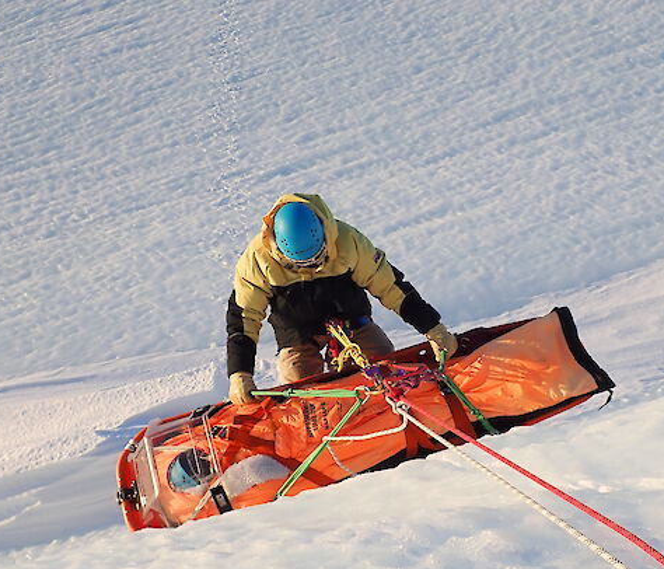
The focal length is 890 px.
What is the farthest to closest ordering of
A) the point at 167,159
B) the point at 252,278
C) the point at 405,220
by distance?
the point at 167,159, the point at 405,220, the point at 252,278

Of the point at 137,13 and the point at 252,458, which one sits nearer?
the point at 252,458

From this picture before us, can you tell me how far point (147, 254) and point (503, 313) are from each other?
2382mm

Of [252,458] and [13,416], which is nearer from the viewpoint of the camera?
[252,458]

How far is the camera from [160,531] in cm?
287

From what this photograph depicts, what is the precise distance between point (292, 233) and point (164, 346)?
2.21 metres

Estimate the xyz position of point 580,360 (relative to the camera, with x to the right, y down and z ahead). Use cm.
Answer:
(92, 28, 326)

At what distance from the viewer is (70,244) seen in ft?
20.1

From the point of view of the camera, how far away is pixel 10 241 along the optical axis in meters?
6.23

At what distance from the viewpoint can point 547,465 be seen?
112 inches

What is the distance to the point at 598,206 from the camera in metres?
5.50

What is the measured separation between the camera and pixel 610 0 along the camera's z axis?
25.5 ft

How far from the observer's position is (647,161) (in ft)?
19.3

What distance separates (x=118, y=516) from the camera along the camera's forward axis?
3.81 metres

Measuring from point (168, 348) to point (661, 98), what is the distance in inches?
161

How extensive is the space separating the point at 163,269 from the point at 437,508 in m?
3.52

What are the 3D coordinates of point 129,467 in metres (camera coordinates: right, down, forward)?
(-0.81, 0.73, 3.59)

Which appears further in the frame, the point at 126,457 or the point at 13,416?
the point at 13,416

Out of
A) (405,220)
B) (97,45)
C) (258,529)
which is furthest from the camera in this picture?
(97,45)

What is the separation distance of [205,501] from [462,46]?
17.7 ft

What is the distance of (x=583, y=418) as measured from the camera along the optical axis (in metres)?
3.70

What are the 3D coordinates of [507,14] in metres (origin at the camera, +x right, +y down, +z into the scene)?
(1.55, -2.38, 7.89)

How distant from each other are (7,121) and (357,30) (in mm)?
3136
